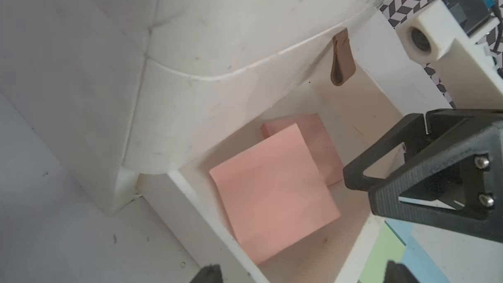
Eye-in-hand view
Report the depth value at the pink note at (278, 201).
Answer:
around 23.3 cm
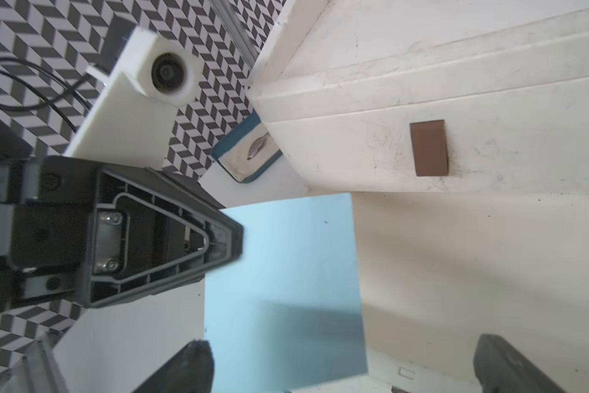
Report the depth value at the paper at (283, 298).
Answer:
around 12.5 cm
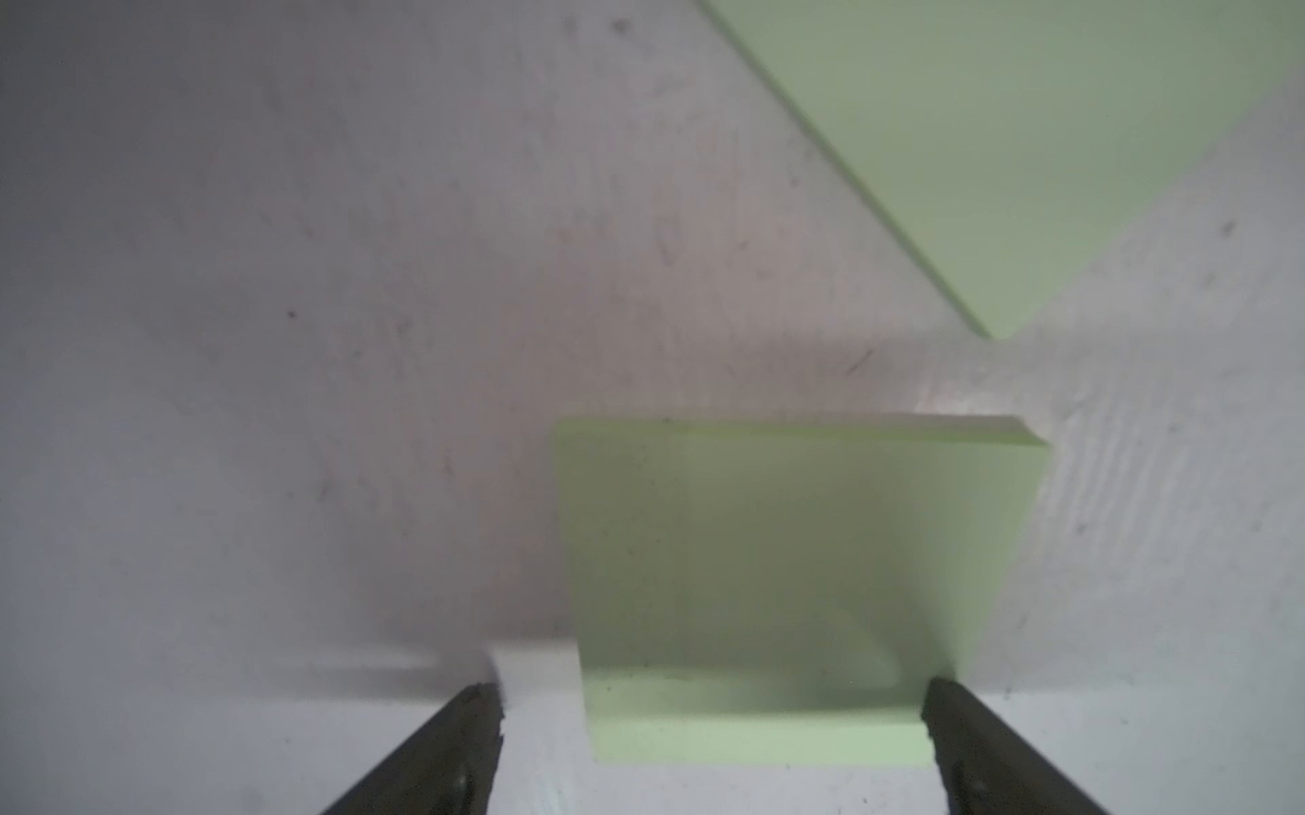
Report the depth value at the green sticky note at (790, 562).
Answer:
around 8.1 cm
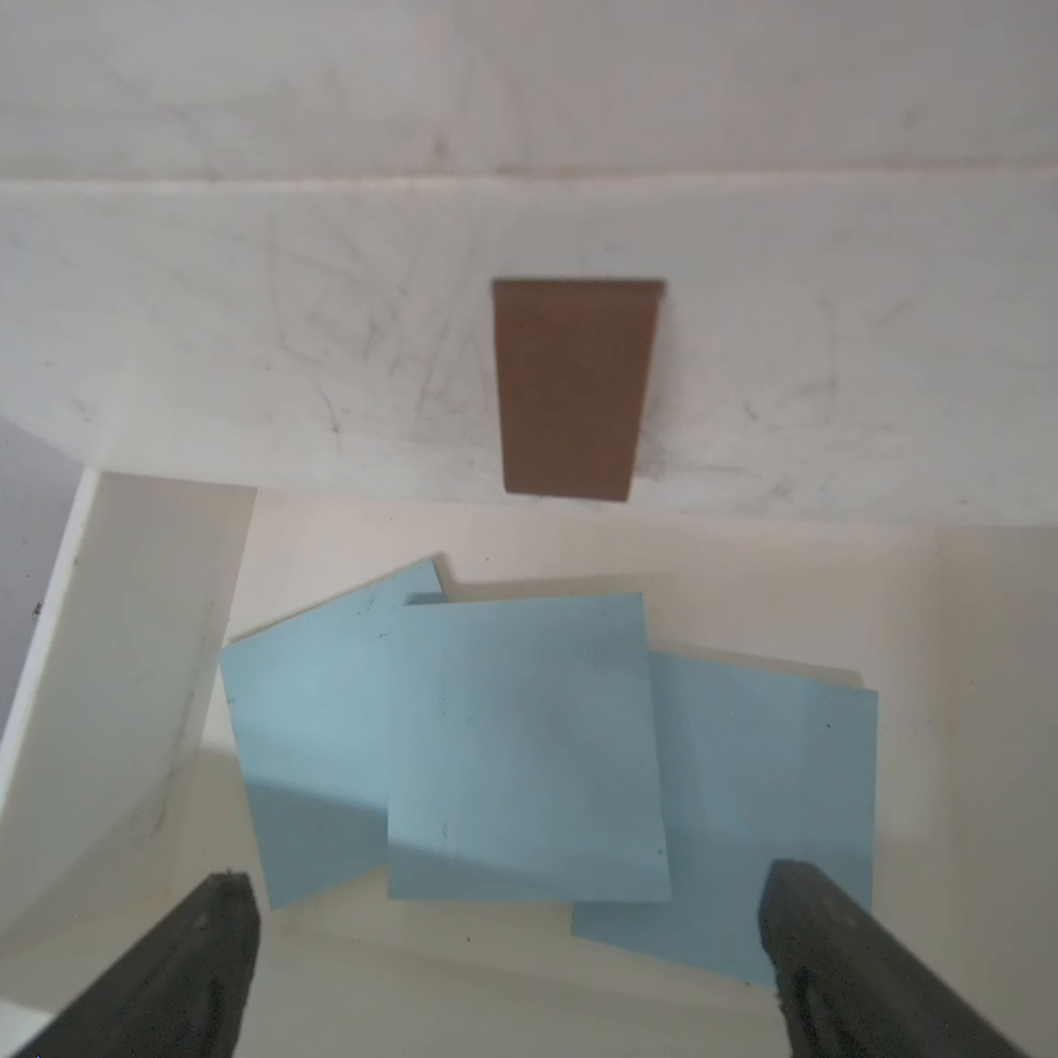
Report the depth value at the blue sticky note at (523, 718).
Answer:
around 17.3 cm
